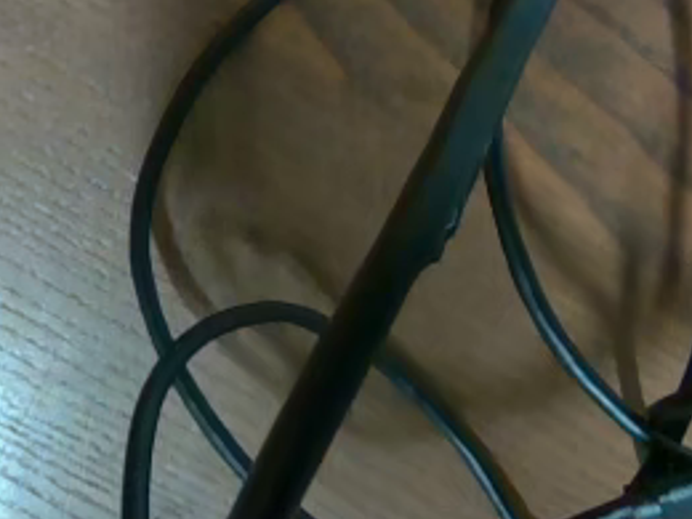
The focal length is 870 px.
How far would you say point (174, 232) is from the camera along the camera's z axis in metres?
0.201

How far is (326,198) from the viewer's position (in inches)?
8.23

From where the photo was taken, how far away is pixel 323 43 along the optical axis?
20.5 cm

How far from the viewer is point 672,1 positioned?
0.732 feet

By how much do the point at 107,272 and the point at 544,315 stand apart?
105 millimetres

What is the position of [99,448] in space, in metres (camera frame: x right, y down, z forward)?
(-0.060, 0.046, 0.203)

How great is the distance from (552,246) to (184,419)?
9.8 cm

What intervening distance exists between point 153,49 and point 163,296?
5.7 cm

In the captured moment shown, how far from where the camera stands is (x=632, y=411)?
0.229m

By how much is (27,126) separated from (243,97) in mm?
50

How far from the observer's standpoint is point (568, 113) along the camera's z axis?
0.220 m

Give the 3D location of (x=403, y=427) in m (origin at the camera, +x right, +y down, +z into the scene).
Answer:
(0.013, 0.042, 0.221)

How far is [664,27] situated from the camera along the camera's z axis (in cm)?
22.3

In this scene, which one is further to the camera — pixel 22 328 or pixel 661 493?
pixel 661 493

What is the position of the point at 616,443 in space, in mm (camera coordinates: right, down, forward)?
(66, 47, 234)

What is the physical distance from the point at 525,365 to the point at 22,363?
0.404 feet

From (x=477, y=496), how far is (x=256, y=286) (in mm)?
79

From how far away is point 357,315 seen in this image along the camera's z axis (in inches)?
3.65

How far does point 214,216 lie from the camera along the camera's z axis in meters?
0.203

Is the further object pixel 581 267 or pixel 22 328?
pixel 581 267
